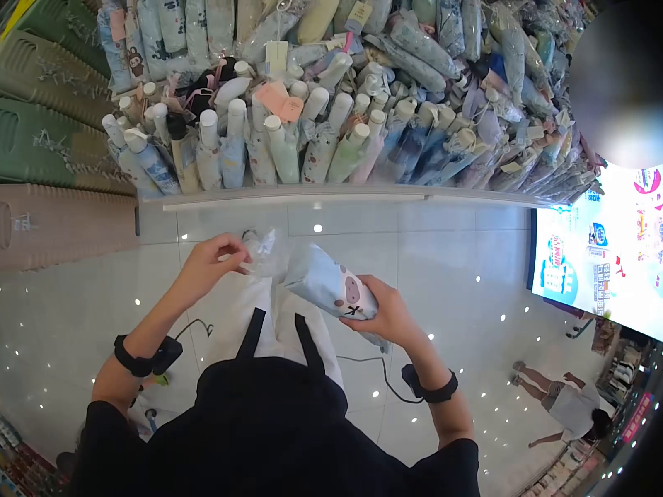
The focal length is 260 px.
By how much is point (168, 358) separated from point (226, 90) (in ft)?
1.512

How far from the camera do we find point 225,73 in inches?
15.09

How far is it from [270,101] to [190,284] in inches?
13.31

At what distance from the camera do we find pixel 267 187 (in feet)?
2.162

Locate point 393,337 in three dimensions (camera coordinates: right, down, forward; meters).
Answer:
(0.090, 0.124, 0.337)

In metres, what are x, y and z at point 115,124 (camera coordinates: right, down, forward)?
(-0.439, -0.265, 0.337)

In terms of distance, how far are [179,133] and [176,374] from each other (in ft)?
4.834

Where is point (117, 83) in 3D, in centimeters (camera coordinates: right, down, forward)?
(-49.5, -40.7, 34.6)

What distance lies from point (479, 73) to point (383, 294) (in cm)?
57.5

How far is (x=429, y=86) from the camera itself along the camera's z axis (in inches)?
17.03

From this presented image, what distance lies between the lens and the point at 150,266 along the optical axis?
49.24 inches

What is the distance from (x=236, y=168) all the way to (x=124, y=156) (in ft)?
0.966

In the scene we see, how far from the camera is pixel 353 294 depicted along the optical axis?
12.32 inches

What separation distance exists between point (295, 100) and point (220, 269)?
32.4 centimetres

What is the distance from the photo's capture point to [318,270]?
0.956 ft

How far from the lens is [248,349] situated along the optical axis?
0.452 m

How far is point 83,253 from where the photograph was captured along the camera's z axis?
69.2 centimetres

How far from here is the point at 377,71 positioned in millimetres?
412
